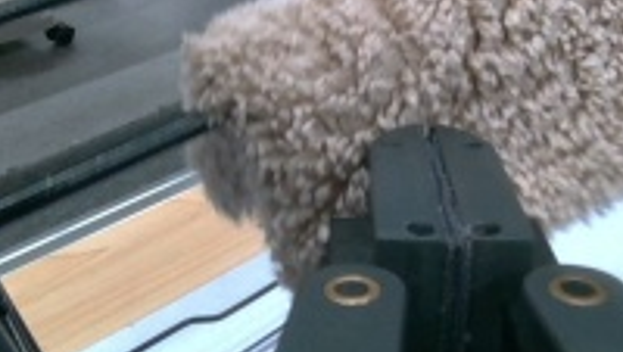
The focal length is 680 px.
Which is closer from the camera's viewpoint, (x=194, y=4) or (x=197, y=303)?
(x=197, y=303)

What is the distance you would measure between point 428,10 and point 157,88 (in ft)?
5.01

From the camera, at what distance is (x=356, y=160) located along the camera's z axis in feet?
0.41

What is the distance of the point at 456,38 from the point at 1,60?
1.78 meters

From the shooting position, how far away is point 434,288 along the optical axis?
0.260 ft

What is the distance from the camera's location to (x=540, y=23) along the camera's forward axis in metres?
0.13

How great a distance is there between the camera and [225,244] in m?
0.46

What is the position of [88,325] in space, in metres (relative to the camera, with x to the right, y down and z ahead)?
(-0.132, 0.088, 0.415)

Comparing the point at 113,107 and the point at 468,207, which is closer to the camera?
the point at 468,207

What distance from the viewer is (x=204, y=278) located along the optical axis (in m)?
0.44

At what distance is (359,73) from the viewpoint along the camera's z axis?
13.0cm

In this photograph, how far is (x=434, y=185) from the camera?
91 millimetres

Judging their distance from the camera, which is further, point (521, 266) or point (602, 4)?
point (602, 4)

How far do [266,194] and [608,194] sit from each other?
0.07m

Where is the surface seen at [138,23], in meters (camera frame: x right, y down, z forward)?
(-0.458, -0.409, 1.819)

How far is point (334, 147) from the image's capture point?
0.13 meters

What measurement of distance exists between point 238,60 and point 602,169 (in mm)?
80

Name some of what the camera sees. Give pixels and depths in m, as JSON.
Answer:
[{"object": "towel", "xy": [506, 63], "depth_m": 0.134}]
